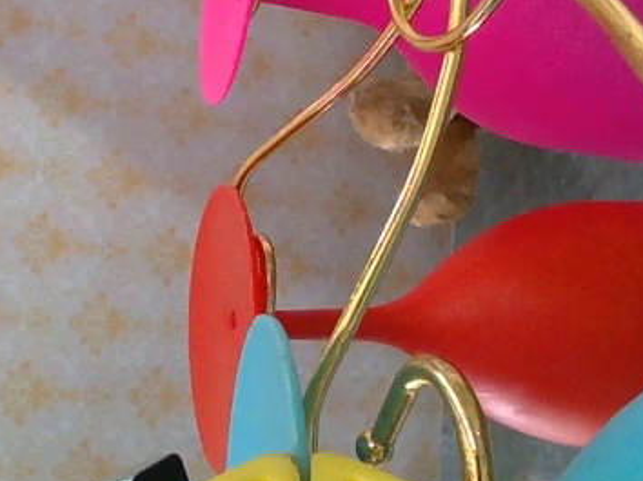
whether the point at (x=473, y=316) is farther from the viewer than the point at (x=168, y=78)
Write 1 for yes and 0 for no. 0
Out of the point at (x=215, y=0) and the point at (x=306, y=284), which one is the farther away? The point at (x=306, y=284).
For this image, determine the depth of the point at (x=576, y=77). 240 mm.
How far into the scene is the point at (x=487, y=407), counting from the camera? 213 mm.
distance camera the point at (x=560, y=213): 220 mm.
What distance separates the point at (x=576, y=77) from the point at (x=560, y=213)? 53 mm.
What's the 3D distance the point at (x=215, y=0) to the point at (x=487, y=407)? 158 mm.
